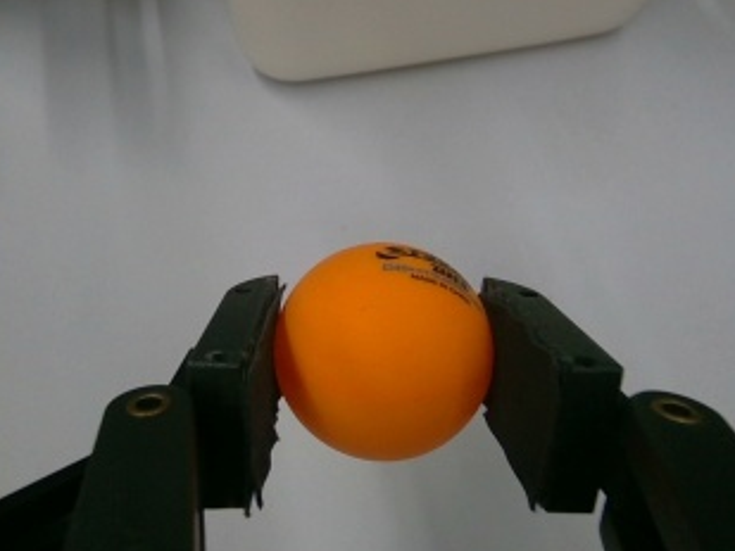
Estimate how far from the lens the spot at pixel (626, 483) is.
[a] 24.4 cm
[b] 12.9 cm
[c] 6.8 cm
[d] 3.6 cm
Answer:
c
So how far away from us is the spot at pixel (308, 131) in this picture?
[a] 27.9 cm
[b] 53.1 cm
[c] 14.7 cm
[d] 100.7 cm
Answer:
a
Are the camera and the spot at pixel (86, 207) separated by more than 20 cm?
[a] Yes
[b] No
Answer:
a
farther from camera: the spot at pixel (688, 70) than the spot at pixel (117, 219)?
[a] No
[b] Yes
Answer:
b
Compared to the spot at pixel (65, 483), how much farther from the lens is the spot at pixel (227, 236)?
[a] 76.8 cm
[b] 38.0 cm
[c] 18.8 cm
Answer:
c
